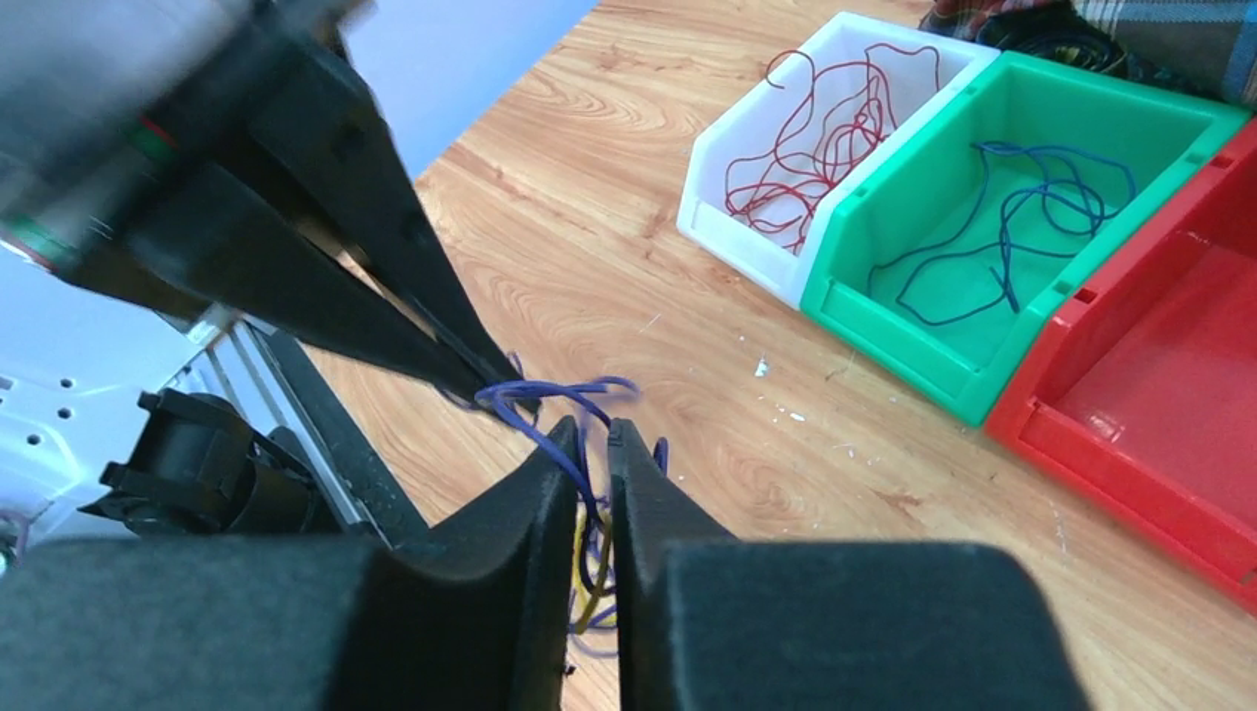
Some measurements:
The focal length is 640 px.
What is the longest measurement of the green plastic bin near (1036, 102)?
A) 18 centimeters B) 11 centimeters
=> A)
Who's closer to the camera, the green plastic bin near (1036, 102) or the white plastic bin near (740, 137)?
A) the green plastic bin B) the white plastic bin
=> A)
